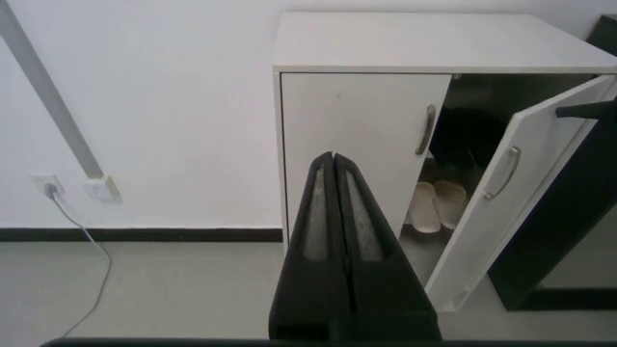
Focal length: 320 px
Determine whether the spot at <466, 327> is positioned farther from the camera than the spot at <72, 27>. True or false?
true
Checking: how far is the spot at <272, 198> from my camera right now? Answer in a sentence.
It's 0.910 meters away.
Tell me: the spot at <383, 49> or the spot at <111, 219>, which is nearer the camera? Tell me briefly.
Should be the spot at <383, 49>.
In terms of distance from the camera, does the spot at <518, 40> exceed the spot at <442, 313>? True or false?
false
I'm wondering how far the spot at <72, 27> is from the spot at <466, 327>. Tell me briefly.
Roughly 1.152 meters in a straight line.
